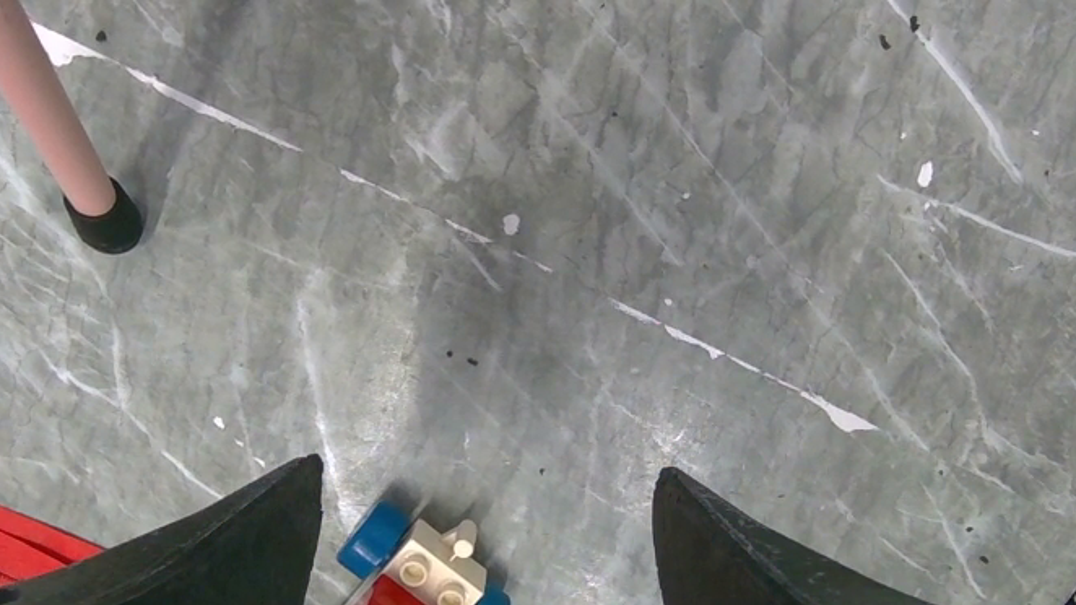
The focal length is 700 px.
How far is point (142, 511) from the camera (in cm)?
26.4
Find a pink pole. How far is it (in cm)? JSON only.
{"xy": [26, 64], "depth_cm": 15.7}
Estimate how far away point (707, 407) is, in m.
0.26
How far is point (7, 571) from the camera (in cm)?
26.7
